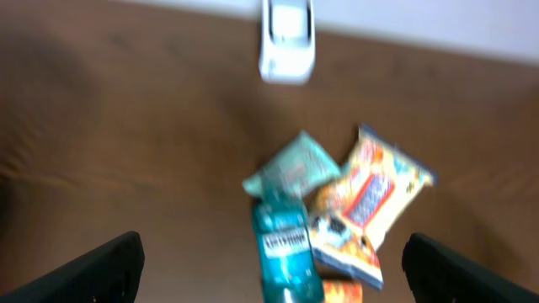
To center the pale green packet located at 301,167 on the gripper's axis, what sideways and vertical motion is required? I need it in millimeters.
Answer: The sideways and vertical offset from the gripper's axis to the pale green packet located at 301,167 is 44 millimeters to the right and 121 millimeters down.
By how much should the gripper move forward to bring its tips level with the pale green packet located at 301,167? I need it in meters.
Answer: The pale green packet located at 301,167 is 0.271 meters ahead.
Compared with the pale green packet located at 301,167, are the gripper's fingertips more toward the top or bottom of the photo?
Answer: The gripper's fingertips are closer to the bottom edge than the pale green packet located at 301,167.
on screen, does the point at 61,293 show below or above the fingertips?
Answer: In the picture, the point at 61,293 is below the fingertips.
